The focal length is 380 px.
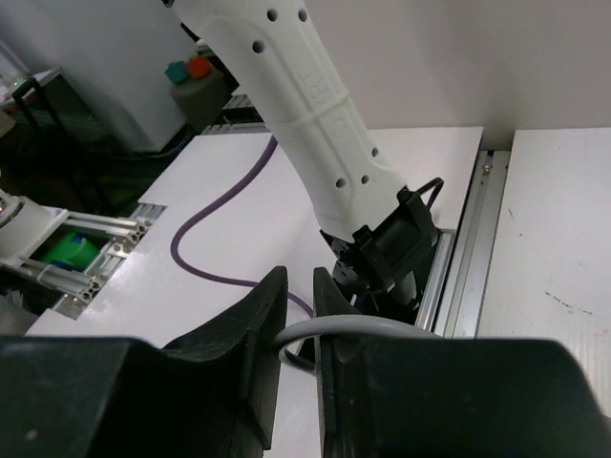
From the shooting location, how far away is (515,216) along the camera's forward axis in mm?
428

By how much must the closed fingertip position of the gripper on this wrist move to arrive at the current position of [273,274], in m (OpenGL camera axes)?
(-0.008, 0.002, 0.016)

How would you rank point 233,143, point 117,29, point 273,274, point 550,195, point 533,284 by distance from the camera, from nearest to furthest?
point 273,274 → point 533,284 → point 550,195 → point 233,143 → point 117,29

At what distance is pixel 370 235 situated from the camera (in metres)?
0.293

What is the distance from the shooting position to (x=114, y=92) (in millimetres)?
2202

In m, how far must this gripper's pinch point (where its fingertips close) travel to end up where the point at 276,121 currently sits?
0.135

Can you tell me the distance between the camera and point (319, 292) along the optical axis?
0.366ft

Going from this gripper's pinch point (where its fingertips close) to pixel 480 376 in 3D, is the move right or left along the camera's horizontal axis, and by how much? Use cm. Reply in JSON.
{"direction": "right", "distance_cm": 2.0}

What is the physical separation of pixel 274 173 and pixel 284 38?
43.0cm

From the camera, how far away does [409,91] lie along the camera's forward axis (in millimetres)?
542

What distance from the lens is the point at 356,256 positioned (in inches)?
11.86

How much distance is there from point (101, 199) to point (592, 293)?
2365mm

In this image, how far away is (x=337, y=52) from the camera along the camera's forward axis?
0.540 m

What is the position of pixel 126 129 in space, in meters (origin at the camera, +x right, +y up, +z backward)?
(-1.225, 0.634, -2.431)

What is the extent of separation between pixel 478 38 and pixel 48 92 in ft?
8.810

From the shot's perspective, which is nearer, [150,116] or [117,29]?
[117,29]

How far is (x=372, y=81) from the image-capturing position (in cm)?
55.3

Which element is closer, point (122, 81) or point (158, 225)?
point (158, 225)

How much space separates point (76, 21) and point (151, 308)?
7.089 ft

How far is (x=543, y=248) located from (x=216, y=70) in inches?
83.54

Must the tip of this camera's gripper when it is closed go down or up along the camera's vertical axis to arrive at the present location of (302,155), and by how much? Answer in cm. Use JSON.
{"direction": "up", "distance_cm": 6.8}

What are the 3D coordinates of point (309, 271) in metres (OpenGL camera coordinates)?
(-0.005, -0.057, -0.477)

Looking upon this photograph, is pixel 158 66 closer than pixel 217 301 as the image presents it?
No

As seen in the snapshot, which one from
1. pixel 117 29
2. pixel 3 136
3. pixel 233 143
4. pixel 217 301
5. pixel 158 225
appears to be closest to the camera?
pixel 217 301

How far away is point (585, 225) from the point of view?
389 mm

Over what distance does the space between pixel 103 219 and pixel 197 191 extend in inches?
7.20

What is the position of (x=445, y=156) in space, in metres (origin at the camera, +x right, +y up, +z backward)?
(0.183, 0.098, -0.520)
